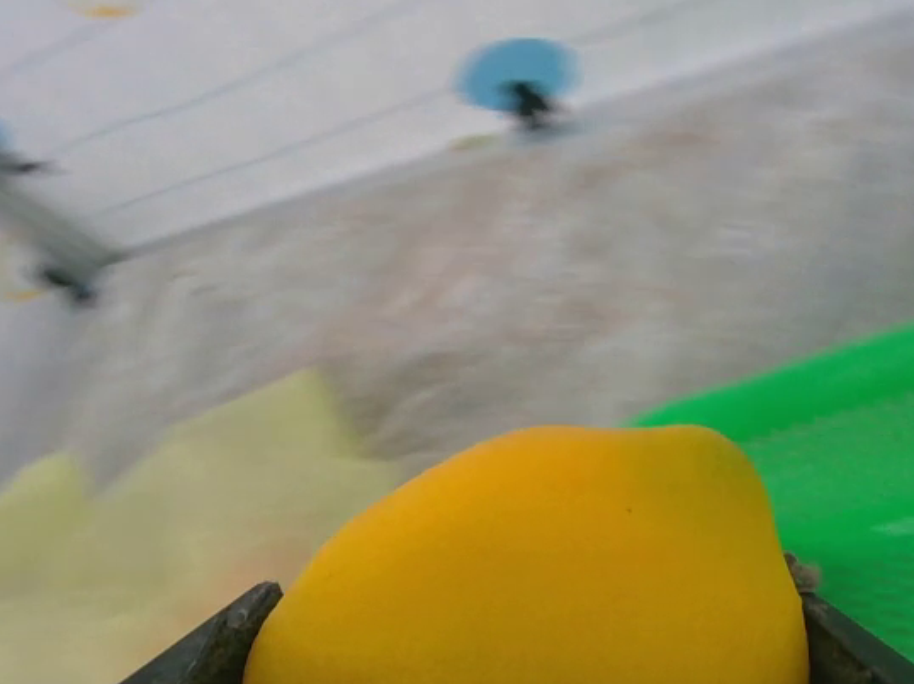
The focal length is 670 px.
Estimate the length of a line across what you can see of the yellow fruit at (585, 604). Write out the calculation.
True span ≈ 6.4 cm
Edges: (279, 604), (799, 604)
Apparent span = 799 − 279 = 520 px
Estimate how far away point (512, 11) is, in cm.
44.8
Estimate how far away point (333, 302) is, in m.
0.52
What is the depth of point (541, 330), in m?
0.41
